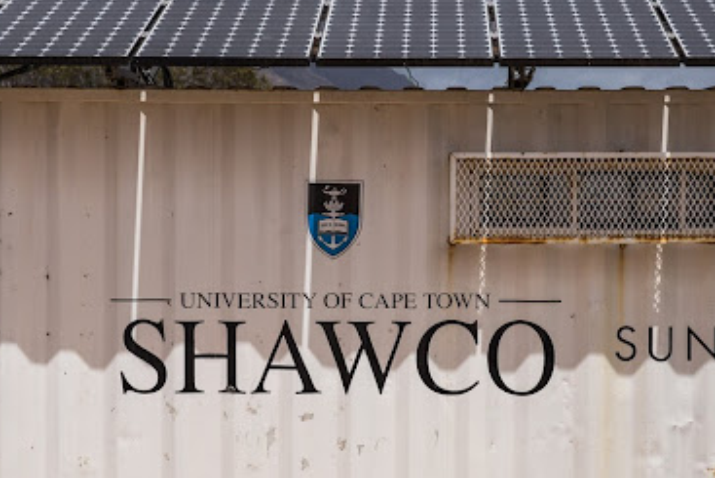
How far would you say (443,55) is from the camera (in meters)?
6.45

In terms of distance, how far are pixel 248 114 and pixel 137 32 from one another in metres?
0.71

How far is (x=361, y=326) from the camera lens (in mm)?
6844

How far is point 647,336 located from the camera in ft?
22.4

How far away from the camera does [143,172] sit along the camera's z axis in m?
6.87

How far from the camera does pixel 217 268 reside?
687 cm

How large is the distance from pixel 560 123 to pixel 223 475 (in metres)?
2.42

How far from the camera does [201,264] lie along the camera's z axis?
22.5 ft

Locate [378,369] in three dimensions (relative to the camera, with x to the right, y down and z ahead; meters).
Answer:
(0.11, 0.65, 6.84)

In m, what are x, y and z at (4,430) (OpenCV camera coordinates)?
(-1.77, 0.96, 6.86)

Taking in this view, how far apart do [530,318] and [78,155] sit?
7.86ft

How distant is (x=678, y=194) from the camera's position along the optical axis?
6.79m

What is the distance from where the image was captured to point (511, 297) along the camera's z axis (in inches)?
269

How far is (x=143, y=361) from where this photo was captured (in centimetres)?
687

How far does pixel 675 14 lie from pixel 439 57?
157 centimetres

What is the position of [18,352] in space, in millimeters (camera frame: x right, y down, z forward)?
(-1697, 566, 6866)

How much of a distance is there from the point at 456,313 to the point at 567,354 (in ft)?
1.92

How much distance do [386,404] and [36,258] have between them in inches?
74.7
